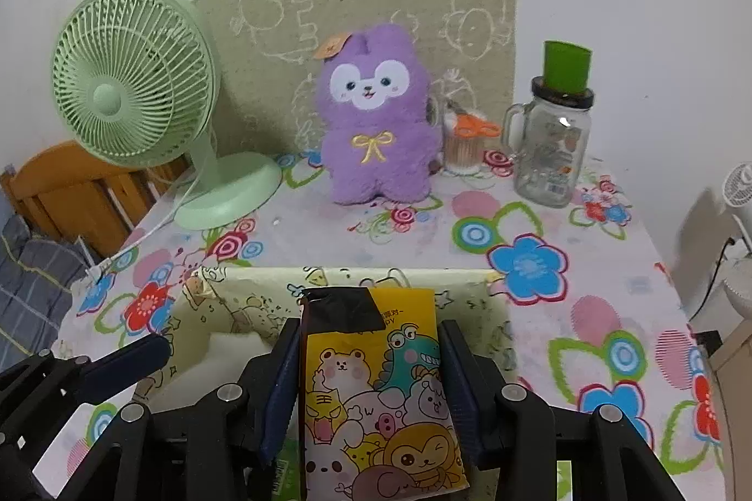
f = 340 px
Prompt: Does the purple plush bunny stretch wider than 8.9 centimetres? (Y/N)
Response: Y

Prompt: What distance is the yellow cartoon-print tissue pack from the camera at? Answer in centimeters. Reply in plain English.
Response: From the look of it, the yellow cartoon-print tissue pack is 9.3 centimetres from the camera.

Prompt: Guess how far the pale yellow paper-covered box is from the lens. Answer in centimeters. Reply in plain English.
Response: The z-distance from the camera to the pale yellow paper-covered box is 21.8 centimetres.

